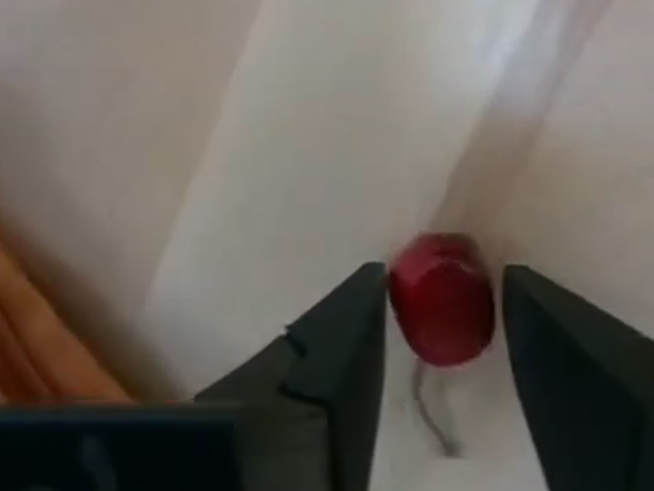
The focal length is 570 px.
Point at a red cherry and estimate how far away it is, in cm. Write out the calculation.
Location: (443, 299)
Opposite edges: (421, 235), (464, 362)
Size in pixels = sqrt((464 - 421)^2 + (362 - 235)^2) = 134 px
Physical size: about 2.5 cm
Distance = focal length * physical size / size in pixels = 570 * 2.5 / 134 = 10.6 cm
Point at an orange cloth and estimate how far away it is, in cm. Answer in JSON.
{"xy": [18, 360], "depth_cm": 10.2}
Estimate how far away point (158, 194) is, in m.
0.11
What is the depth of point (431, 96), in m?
0.10
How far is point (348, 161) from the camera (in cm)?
10.7
